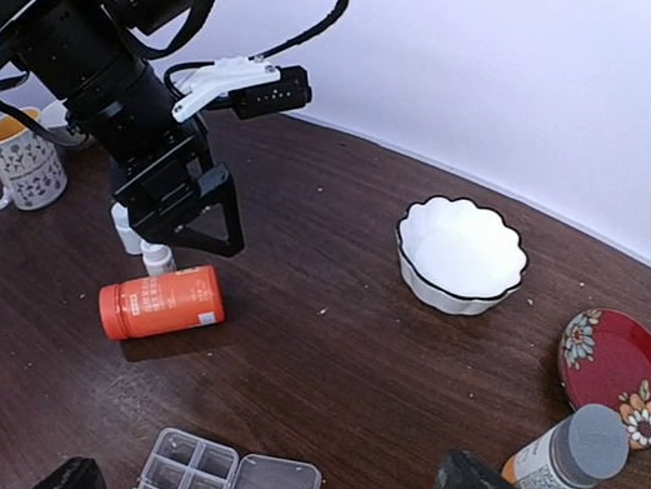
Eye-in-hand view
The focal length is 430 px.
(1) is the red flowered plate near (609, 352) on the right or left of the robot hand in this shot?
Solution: right
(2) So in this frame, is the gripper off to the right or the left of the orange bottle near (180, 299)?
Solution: right
